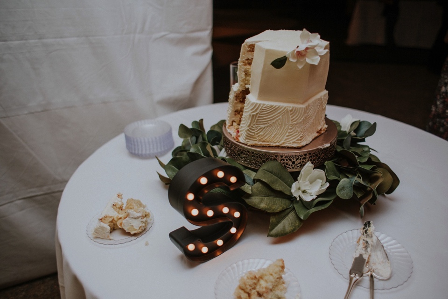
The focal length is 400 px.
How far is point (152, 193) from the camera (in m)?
0.984
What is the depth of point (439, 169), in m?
1.051
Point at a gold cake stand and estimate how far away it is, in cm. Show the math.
Pixel: (284, 153)
Edges: (227, 153), (335, 148)
Apparent span = √((335 - 227)² + (153 - 148)²) = 108 px
True span ≈ 24.7 cm
Distance from the camera = focal length · true span / apparent span = 400 · 24.7 / 108 = 91.5 cm
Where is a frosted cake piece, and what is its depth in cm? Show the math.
Pixel: (280, 89)
Edges: (261, 145), (299, 31)
Apparent span = √((299 - 261)² + (145 - 31)²) = 120 px
True span ≈ 26.9 cm
Distance from the camera = focal length · true span / apparent span = 400 · 26.9 / 120 = 89.7 cm
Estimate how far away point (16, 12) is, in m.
1.231
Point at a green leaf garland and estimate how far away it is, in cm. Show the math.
Pixel: (278, 181)
Edges: (159, 162), (398, 183)
Apparent span = √((398 - 159)² + (183 - 162)²) = 240 px
True span ≈ 54.3 cm
Distance from the camera = focal length · true span / apparent span = 400 · 54.3 / 240 = 90.5 cm
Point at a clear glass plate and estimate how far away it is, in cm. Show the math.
Pixel: (391, 249)
Edges: (330, 247), (411, 270)
Apparent span = √((411 - 330)² + (270 - 247)²) = 84 px
True span ≈ 16.5 cm
Distance from the camera = focal length · true span / apparent span = 400 · 16.5 / 84 = 78.6 cm
